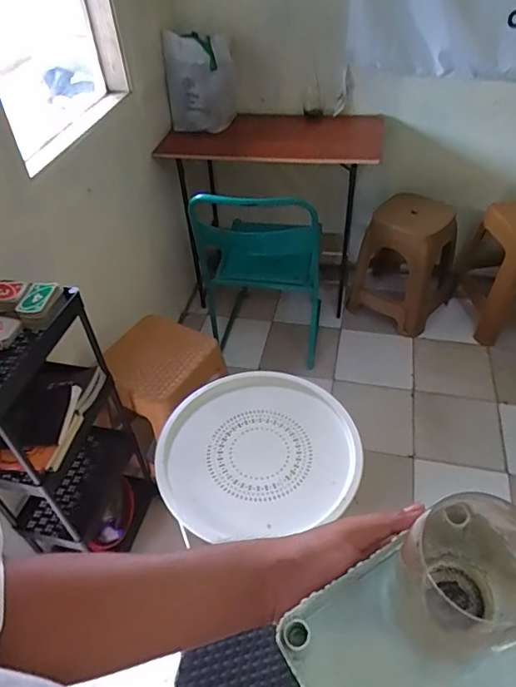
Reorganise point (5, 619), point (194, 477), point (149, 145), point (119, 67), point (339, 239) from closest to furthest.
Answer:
point (5, 619)
point (194, 477)
point (119, 67)
point (149, 145)
point (339, 239)

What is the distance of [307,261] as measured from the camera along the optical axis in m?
1.66

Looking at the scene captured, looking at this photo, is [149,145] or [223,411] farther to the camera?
[149,145]

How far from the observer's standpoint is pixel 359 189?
82.65 inches

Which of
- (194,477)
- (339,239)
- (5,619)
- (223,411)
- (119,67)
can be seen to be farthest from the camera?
(339,239)

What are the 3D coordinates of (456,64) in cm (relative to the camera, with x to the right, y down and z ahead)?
(71.0, -99.9, 177.0)

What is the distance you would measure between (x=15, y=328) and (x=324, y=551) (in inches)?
33.50

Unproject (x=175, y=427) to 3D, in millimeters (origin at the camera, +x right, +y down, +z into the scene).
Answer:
(-198, 202, 1182)

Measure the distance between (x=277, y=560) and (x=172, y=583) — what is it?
77 millimetres

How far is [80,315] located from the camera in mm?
1034

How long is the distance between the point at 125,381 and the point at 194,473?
363 millimetres

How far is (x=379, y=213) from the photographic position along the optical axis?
6.604ft

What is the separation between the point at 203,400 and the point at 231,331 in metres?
0.90

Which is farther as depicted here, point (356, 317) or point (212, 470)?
point (356, 317)

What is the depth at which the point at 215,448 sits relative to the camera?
112.4 cm

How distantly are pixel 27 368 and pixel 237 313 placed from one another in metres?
1.31

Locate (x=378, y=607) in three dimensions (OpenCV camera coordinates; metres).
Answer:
(0.089, 0.196, 0.368)

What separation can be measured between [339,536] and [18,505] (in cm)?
99.5

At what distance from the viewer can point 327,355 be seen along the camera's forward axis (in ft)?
6.64

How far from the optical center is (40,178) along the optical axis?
1.32m

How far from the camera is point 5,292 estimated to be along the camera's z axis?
3.315 ft

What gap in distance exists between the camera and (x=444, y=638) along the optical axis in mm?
337
